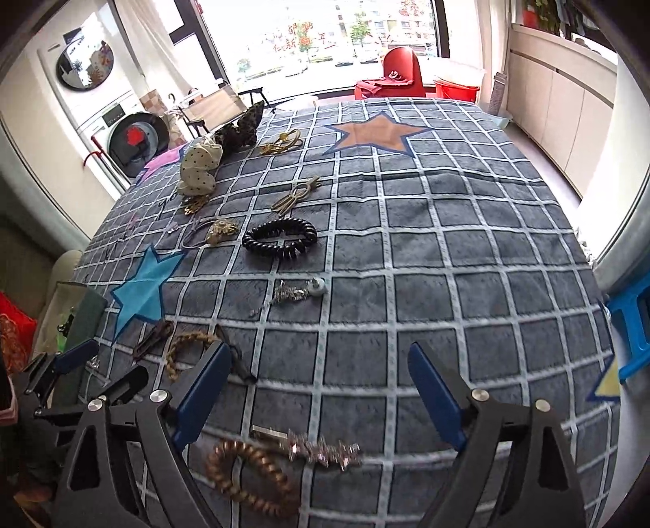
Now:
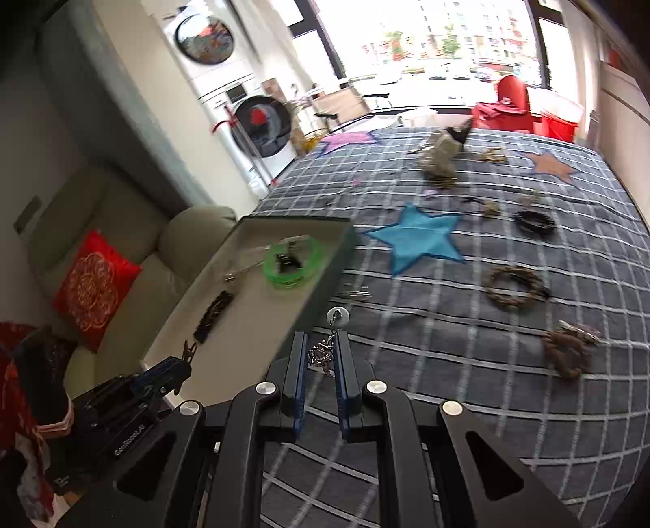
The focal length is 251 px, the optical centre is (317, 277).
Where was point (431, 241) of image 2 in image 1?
[146, 297]
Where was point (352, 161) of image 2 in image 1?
[147, 192]
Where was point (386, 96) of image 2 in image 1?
[260, 90]
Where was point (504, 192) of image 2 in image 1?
[262, 196]
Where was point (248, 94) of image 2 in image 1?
[125, 114]
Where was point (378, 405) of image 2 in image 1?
on the gripper
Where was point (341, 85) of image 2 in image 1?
[219, 86]
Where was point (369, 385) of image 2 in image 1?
moved
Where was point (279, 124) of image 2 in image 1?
[157, 138]
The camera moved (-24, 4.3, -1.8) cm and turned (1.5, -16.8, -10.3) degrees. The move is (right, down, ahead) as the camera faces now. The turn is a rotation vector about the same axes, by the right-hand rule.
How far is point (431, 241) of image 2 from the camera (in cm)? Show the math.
Match in image 1: (146, 297)
Lens distortion: too large to triangulate
Estimated depth ≈ 26.9 cm
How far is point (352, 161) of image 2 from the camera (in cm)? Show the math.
Match in image 1: (147, 192)
Lens distortion: too large to triangulate
Estimated depth ≈ 47.0 cm
